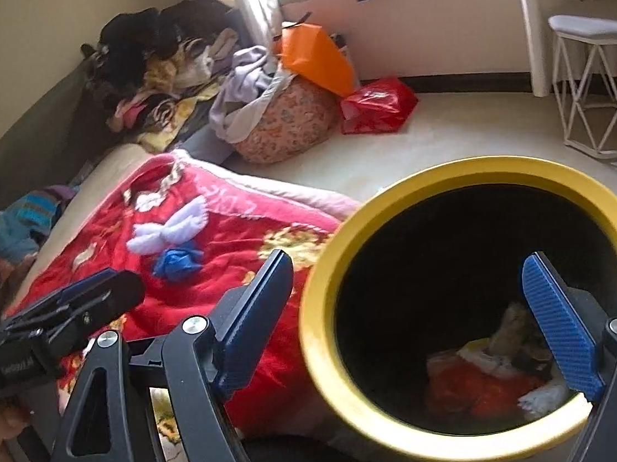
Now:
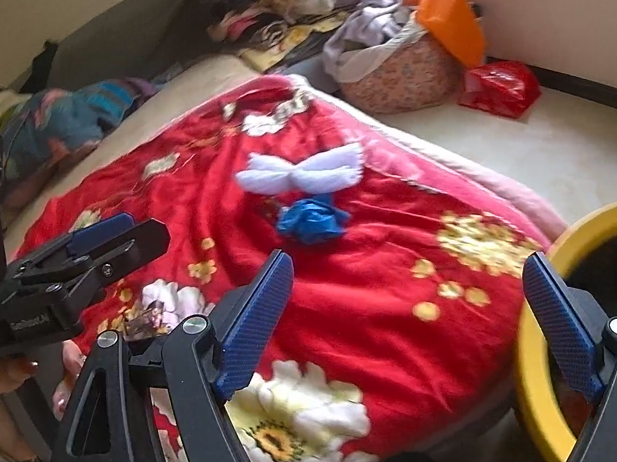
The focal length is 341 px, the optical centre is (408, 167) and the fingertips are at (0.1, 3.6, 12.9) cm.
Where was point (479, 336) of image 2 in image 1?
[290, 321]
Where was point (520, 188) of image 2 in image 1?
[331, 196]
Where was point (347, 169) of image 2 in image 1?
[193, 218]
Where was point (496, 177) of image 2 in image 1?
[311, 192]
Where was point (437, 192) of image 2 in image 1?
[259, 217]
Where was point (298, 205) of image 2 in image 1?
[163, 254]
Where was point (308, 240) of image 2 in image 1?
[174, 278]
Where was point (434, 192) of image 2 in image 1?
[257, 218]
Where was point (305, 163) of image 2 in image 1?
[169, 221]
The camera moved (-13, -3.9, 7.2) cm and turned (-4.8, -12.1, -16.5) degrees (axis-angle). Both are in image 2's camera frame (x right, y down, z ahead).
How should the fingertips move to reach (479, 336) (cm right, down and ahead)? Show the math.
Same point in image 1: (290, 321)
Lens distortion: too large to triangulate
Depth ≈ 22.6 cm
Right of the camera ≈ 5.2 cm
Down from the camera ≈ 12.5 cm
Offset = (right, down, depth) − fingertips = (5.2, 12.5, 22.6) − (0.1, 3.6, 12.9) = (5.1, 8.9, 9.7) cm
Is that point where the fingertips would close? no
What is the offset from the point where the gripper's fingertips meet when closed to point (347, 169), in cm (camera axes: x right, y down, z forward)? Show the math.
Same point in image 1: (193, 218)
Lens distortion: too large to triangulate
Depth ≈ 34.0 cm
Right of the camera = (x − centre x) × depth / focal length = (347 − 408) × 34.0 / 341 = -6.1 cm
Down from the camera = (y − centre y) × depth / focal length = (169 − 167) × 34.0 / 341 = 0.2 cm
Offset = (right, down, depth) − fingertips = (-6.1, 0.2, 34.0) − (0.1, 3.6, 12.9) = (-6.2, -3.4, 21.1) cm
Is that point where the fingertips would close? no
